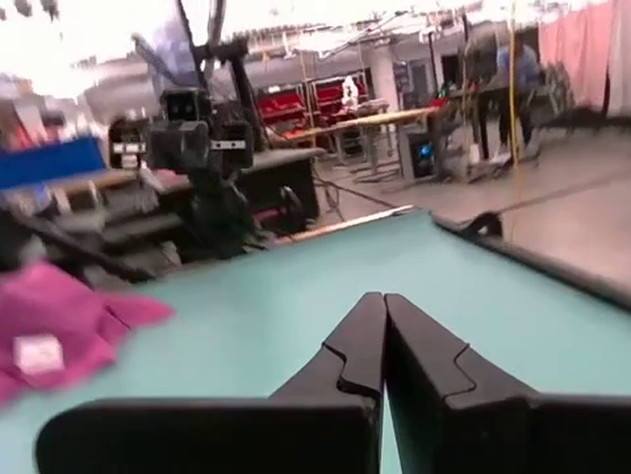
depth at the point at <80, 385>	18.6 inches.
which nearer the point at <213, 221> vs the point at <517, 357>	The point at <517, 357>.
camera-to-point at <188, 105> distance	23.1 inches.
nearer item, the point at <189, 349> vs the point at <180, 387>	The point at <180, 387>.
